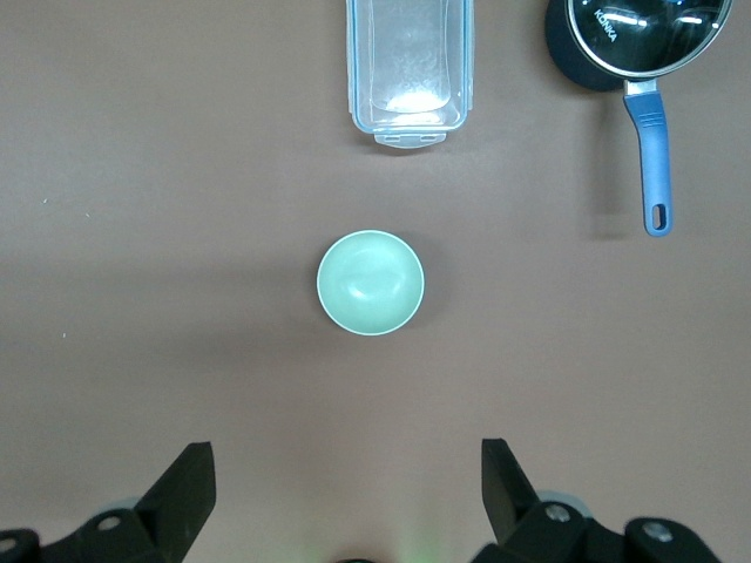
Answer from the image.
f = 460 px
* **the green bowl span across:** 13.9 cm
